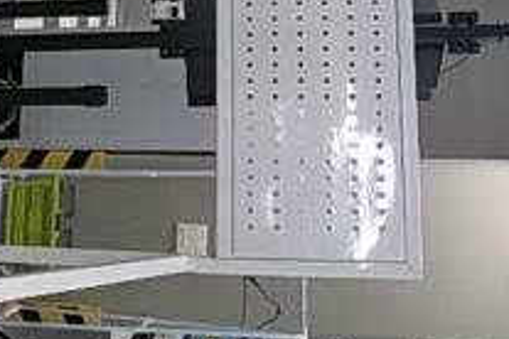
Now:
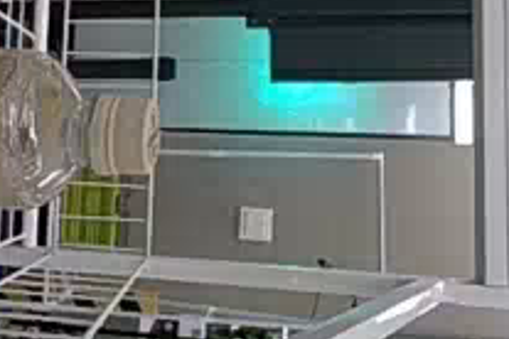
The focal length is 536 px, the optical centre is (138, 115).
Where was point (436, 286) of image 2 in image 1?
[175, 258]
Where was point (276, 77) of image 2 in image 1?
[192, 102]
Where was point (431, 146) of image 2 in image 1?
hidden
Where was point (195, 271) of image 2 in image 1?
[14, 254]
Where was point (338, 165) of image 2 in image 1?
hidden
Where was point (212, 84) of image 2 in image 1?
[152, 109]
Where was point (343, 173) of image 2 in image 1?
hidden
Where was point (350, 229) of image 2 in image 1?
hidden
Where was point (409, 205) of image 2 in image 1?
hidden
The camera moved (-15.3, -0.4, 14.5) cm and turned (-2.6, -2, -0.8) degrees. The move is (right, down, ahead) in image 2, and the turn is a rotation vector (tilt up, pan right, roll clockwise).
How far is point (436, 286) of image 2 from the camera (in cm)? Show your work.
In image 1: (175, 258)
Lens distortion: small
With the camera's turn undone = (175, 258) rotated by (2.6, 2, 0.8) degrees = (192, 233)
Parallax in x = 192 − 436 = -244 px
Pixels from centre = 192 − 138 = 54 px
Depth = (focal length × move right − pixels from centre × move ahead) ÷ parallax = (536 × (-15.3) − 54 × 14.5) ÷ (-244) = (-8200.8 − 783) ÷ (-244) = -8983.8 ÷ (-244) = 36.8 cm
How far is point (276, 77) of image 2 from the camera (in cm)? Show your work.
In image 1: (192, 102)
Lens distortion: small
With the camera's turn undone = (192, 102) rotated by (2.6, 2, 0.8) degrees = (211, 78)
Parallax in x = 211 − 276 = -65 px
Pixels from centre = 211 − 138 = 73 px
Depth = (focal length × move right − pixels from centre × move ahead) ÷ parallax = (536 × (-15.3) − 73 × 14.5) ÷ (-65) = (-8200.8 − 1058.5) ÷ (-65) = -9259.3 ÷ (-65) = 142.5 cm
